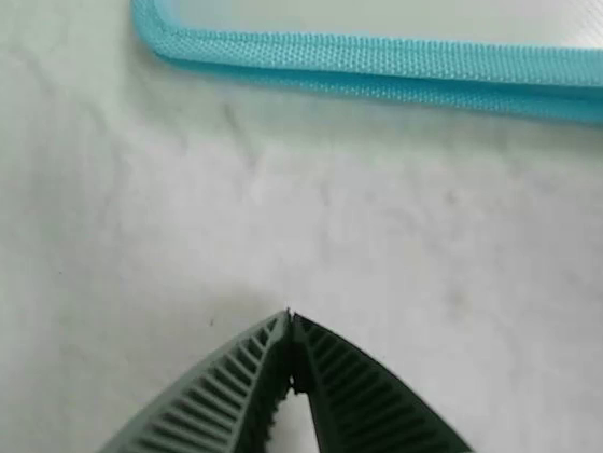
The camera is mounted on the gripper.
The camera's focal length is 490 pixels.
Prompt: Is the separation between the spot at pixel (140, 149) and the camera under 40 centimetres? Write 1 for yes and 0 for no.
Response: 1

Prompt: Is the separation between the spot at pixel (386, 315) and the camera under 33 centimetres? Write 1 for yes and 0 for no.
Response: 1

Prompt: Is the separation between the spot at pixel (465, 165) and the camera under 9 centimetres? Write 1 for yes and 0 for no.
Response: 0

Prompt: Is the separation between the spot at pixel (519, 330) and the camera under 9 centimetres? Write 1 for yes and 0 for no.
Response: 0

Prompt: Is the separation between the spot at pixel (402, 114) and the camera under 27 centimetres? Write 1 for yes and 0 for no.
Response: 1

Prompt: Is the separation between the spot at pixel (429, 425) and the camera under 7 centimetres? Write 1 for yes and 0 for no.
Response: 0

